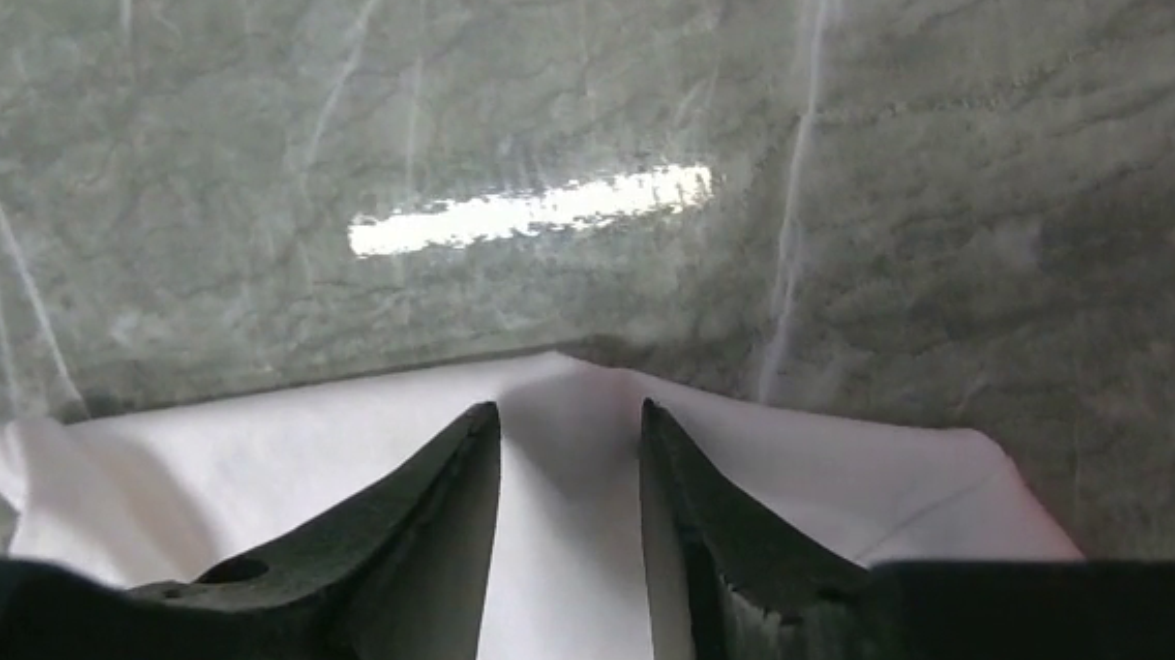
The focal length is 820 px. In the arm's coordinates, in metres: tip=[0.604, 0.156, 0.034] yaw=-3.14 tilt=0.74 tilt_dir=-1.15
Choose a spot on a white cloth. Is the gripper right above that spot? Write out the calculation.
White cloth: at (145, 497)
Where the gripper would land: (586, 408)
Gap right in the picture ≈ -0.109 m
Gap up in the picture ≈ -0.032 m
Picture right, in the arm's axes = (cos(yaw), sin(yaw)) = (cos(-3.14), sin(-3.14)) = (-1.000, -0.002)
Picture up, in the arm's axes = (-sin(yaw), cos(yaw)) = (0.002, -1.000)
Move = gap right × picture right + gap up × picture up = -0.109 × (-1.000, -0.002) + (-0.032) × (0.002, -1.000) = (0.109, 0.032) m
Goal = tip + move = (0.604, 0.156) + (0.109, 0.032) = (0.713, 0.188) m
Length of the move = √(0.109² + 0.032²) = 0.114 m
Lined up (within 0.02 m)? 0.114 ≥ 0.02, so no
